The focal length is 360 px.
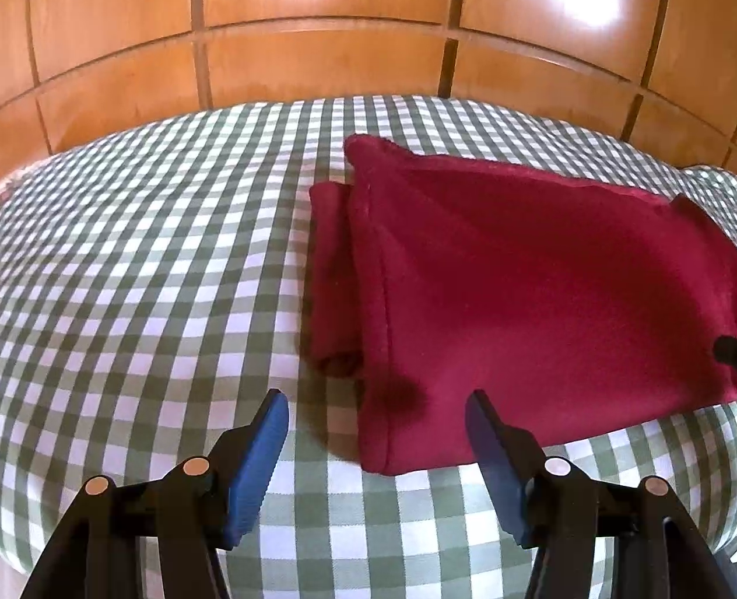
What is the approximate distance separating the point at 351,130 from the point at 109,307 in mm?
327

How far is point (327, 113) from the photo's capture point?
1.423 ft

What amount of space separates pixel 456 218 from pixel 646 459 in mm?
189

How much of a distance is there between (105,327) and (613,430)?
322mm

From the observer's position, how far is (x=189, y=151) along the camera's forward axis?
0.37m

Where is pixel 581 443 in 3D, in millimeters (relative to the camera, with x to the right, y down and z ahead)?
(109, 73, 150)

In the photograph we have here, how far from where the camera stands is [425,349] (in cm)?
15.3

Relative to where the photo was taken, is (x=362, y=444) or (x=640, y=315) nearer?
(x=362, y=444)

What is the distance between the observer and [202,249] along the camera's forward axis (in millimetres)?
253

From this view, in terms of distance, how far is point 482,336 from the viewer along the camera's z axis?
0.16 meters

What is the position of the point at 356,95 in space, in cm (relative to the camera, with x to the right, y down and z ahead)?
(-2.0, -31.4, 49.3)

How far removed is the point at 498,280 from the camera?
0.18m

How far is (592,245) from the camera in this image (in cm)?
21.6

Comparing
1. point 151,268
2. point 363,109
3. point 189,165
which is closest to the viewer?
point 151,268

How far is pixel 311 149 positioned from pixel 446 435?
1.088 ft

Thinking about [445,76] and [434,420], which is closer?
[434,420]

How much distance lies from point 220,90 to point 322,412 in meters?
0.55

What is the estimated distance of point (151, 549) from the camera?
0.372 feet

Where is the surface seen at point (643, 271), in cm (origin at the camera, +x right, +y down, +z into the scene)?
(19.7, -2.2, 20.2)

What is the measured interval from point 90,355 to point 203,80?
19.11 inches

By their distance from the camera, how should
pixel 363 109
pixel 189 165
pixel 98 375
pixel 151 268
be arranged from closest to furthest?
pixel 98 375 < pixel 151 268 < pixel 189 165 < pixel 363 109

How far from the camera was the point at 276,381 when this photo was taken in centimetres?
18.0
